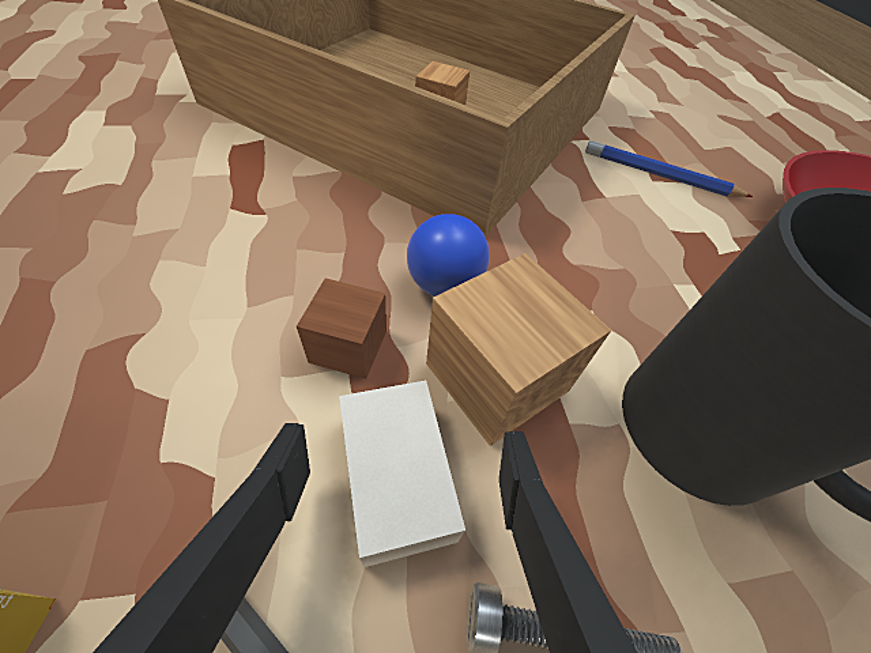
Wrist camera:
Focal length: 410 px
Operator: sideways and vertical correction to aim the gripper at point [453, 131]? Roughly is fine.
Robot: Jog 2 centimeters to the right and 10 centimeters up.
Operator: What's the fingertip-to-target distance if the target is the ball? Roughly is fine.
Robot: Approximately 9 centimeters.
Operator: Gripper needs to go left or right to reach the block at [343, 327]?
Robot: I'm going with left.
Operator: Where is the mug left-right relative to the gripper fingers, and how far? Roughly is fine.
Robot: Looks like 11 centimeters to the right.
